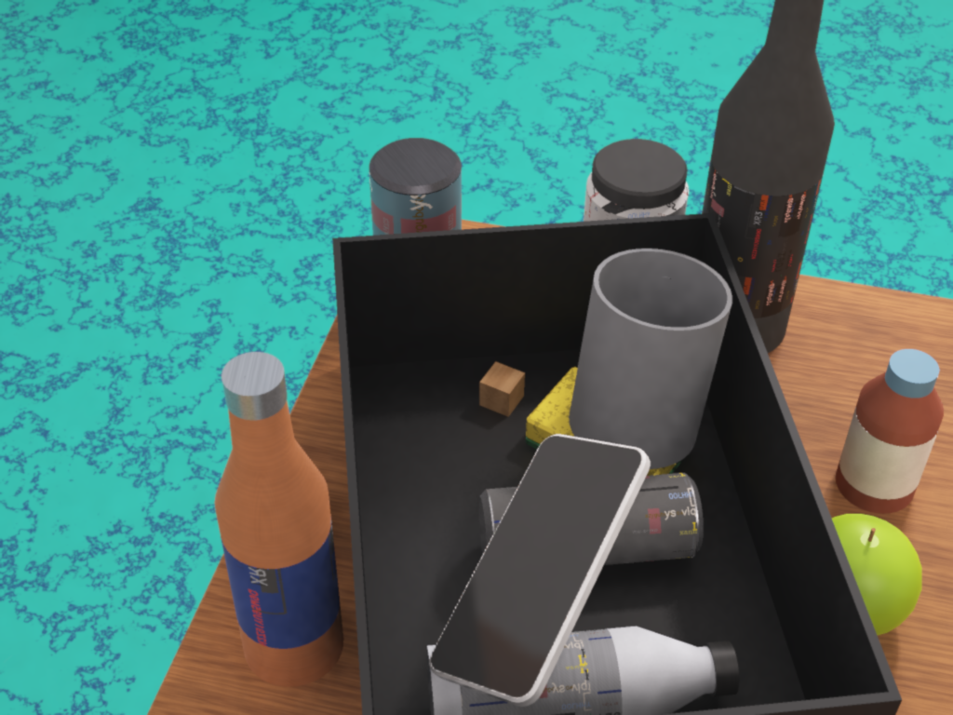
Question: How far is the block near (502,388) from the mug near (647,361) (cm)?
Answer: Looks like 14.8 cm.

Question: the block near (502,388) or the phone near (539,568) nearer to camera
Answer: Going with the phone.

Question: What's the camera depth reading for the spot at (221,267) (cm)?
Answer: I'd say 236.0 cm.

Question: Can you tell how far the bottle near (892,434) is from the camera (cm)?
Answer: The bottle near (892,434) sits about 83.3 cm away.

